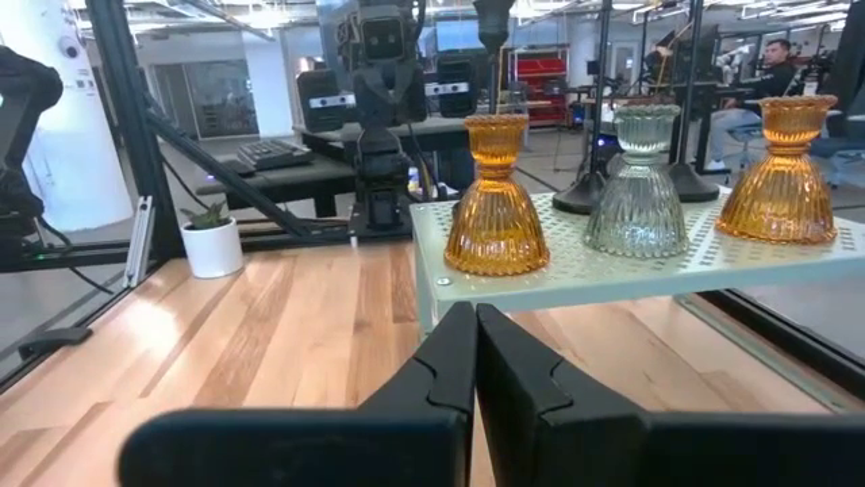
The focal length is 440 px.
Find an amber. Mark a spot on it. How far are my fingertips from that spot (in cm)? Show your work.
Where the fingertips would meet: pixel (475, 322), depth ~ 10.9 cm
Amber: pixel (496, 245), depth ~ 26.7 cm
Forward = object depth - fingertip depth = 26.7 - 10.9 = 15.8 cm
Right of the fingertips ~ 2.8 cm
Down from the fingertips ~ -1.9 cm
Straight-line distance = sqrt(forward**2 + right**2 + down**2) = sqrt(15.8**2 + 2.8**2 + (-1.9)**2) = 16.2 cm
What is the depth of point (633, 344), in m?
0.43
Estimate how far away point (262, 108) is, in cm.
413.4
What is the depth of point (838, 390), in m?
0.35
